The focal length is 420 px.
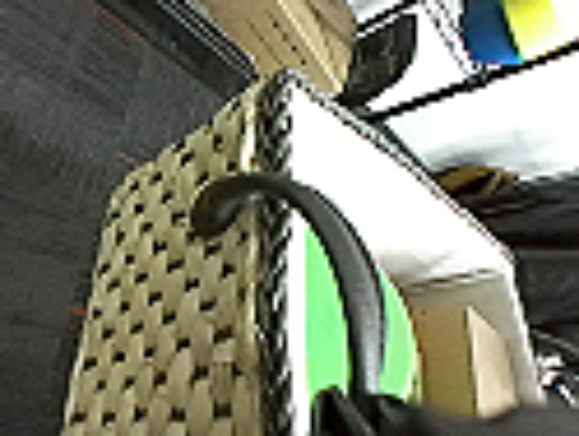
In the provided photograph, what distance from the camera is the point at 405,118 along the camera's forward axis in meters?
1.65

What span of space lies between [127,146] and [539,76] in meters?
1.30

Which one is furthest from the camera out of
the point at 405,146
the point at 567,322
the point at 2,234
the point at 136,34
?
the point at 405,146

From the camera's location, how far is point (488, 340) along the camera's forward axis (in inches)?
17.36

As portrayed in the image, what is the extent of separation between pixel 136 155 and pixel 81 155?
12.2 cm

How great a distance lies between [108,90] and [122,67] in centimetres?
7.3

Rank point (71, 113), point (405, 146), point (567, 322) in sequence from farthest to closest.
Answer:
point (405, 146), point (567, 322), point (71, 113)

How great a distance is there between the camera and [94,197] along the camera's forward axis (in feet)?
2.61

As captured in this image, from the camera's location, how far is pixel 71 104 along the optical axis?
790mm

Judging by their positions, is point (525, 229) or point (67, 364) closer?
point (67, 364)

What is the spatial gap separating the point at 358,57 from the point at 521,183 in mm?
1233

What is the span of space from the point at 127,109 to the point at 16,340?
1.655ft

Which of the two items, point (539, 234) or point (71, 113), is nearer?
point (71, 113)

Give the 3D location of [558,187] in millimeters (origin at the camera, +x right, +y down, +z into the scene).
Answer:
(924, -103, 1468)

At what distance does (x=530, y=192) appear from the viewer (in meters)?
1.52

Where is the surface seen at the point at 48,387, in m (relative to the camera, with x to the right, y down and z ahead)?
(-0.401, 0.282, 0.667)

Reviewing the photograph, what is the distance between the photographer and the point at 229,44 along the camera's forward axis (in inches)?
34.33

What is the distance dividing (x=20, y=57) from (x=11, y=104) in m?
0.09

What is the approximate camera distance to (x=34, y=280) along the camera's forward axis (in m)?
0.68

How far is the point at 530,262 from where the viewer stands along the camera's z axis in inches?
55.94

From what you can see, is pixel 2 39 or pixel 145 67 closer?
pixel 2 39

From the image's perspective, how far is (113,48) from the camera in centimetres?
88.5

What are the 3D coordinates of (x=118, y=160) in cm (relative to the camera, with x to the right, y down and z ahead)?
(-35.4, -12.0, 84.9)
